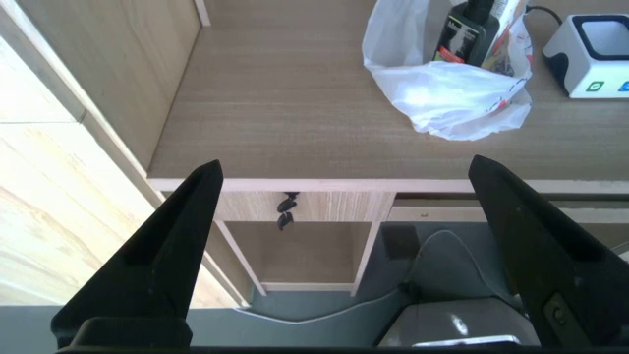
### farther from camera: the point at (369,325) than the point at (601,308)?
Yes

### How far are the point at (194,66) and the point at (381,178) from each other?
Approx. 34 cm

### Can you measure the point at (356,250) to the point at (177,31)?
Approx. 61 cm

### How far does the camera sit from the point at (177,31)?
Approx. 48 cm

